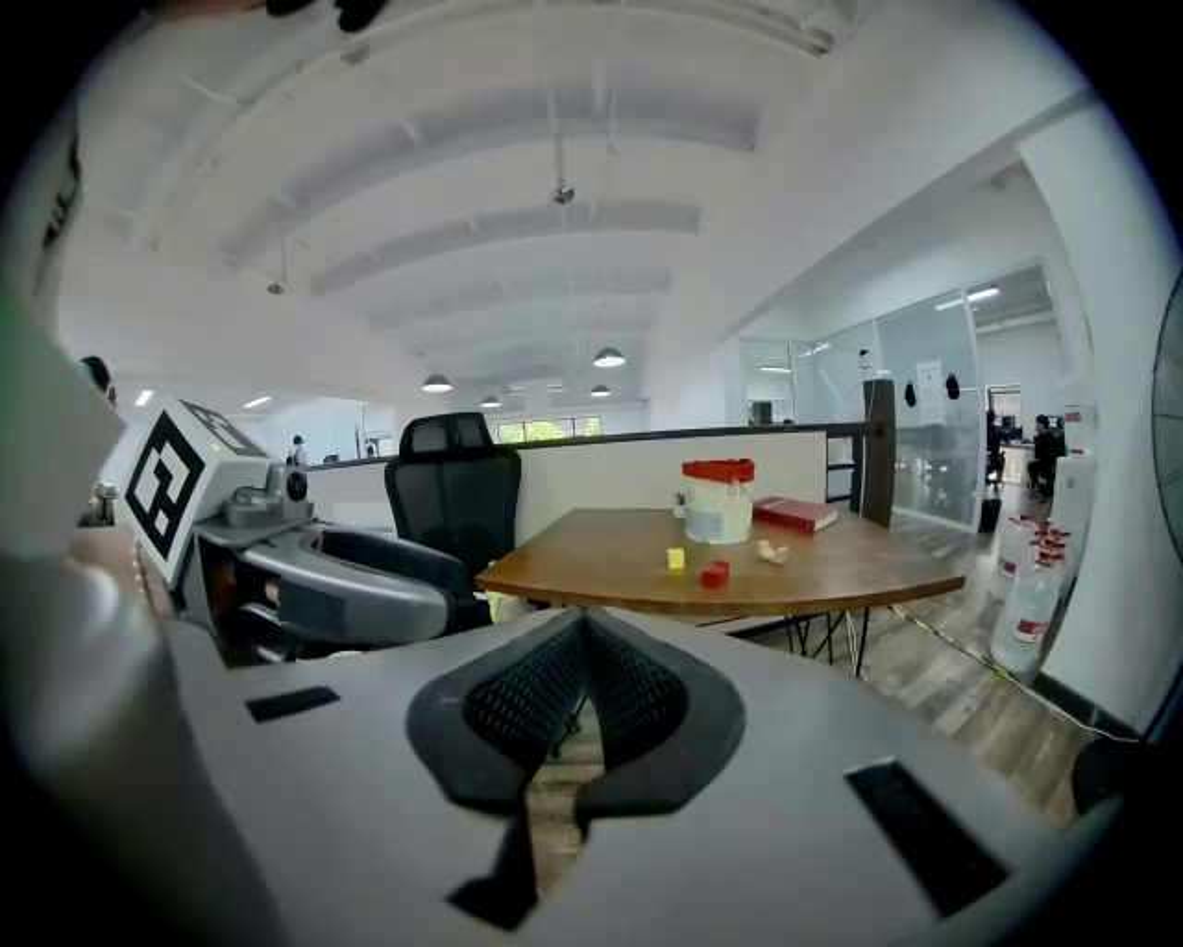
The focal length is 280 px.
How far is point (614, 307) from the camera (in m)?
4.368
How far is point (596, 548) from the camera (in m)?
0.692
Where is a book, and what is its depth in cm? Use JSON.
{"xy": [795, 515], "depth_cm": 66.2}
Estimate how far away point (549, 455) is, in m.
1.105
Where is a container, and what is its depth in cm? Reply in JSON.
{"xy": [716, 494], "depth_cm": 62.5}
